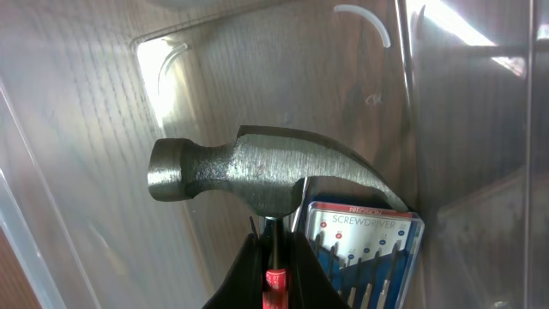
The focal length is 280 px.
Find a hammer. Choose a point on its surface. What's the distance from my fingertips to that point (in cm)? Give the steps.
Where the fingertips would meet: pixel (271, 255), depth ≈ 9.5 cm
Hammer: pixel (258, 167), depth ≈ 8.2 cm
Ahead = object depth - fingertip depth = 8.2 - 9.5 = -1.3 cm
Right of the fingertips ≈ -0.4 cm
Down from the fingertips ≈ -3.1 cm
Straight-line distance = sqrt(ahead^2 + right^2 + down^2) = sqrt((-1.3)^2 + (-0.4)^2 + (-3.1)^2) = 3.4 cm
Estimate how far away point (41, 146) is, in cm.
20.2
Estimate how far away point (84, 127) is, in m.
0.194
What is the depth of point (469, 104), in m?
0.165
